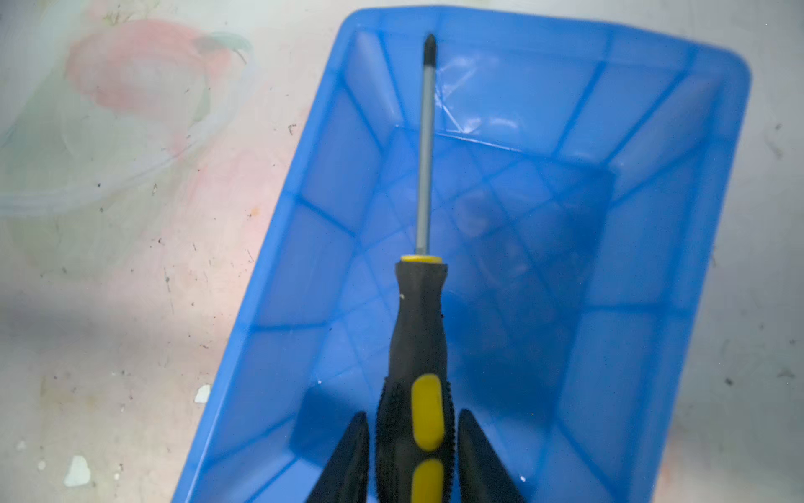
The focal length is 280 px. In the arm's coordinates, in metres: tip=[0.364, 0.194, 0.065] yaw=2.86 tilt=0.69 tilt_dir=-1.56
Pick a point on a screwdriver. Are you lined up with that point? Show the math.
Screwdriver: pixel (414, 411)
Where the gripper would land if it went straight down: (404, 423)
Error right in the image: about 0.007 m
Error up in the image: about 0.008 m
Image right, in the arm's axes = (cos(yaw), sin(yaw)) = (cos(2.86), sin(2.86)) = (-0.961, 0.278)
Image up, in the arm's axes = (-sin(yaw), cos(yaw)) = (-0.278, -0.961)
Move = error right * image right + error up * image up = 0.007 * (-0.961, 0.278) + 0.008 * (-0.278, -0.961) = (-0.009, -0.006) m
Goal = tip + move = (0.364, 0.194) + (-0.009, -0.006) = (0.355, 0.188) m
Distance to move = sqrt((-0.009)^2 + (-0.006)^2) = 0.011 m
Lined up (within 0.02 m)? 0.011 < 0.02, so yes
